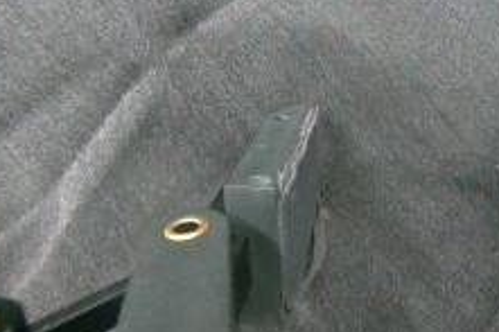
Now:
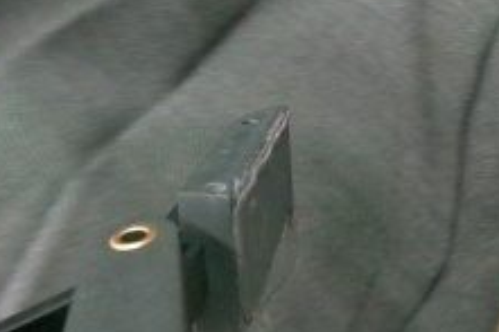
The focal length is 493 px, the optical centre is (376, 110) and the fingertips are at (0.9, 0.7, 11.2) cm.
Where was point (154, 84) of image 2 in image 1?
out of view
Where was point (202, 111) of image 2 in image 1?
[288, 11]
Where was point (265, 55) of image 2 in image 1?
out of view
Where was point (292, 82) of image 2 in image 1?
out of view
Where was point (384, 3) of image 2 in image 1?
out of view
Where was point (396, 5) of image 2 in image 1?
out of view
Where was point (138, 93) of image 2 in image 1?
out of view
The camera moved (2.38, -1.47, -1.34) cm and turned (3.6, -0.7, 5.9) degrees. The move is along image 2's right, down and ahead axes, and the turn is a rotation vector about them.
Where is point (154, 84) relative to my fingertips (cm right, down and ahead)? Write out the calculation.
Same point in image 1: out of view, so can't triangulate
Estimated depth: about 15.2 cm
Right of the camera = (x - centre x) * depth / focal length = (154 - 376) * 15.2 / 493 = -6.8 cm
Down from the camera = (y - centre y) * depth / focal length = (84 - 110) * 15.2 / 493 = -0.8 cm
Offset = (right, down, depth) - fingertips = (-6.8, -0.8, 15.2) - (0.9, 0.7, 11.2) = (-7.7, -1.5, 4.0) cm
Between the fingers? no
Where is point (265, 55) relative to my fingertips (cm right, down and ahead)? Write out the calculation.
Same point in image 1: out of view, so can't triangulate
Estimated depth: about 15.3 cm
Right of the camera = (x - centre x) * depth / focal length = (265 - 376) * 15.3 / 493 = -3.4 cm
Down from the camera = (y - centre y) * depth / focal length = (55 - 110) * 15.3 / 493 = -1.7 cm
Offset = (right, down, depth) - fingertips = (-3.4, -1.7, 15.3) - (0.9, 0.7, 11.2) = (-4.3, -2.4, 4.1) cm
Between the fingers? no
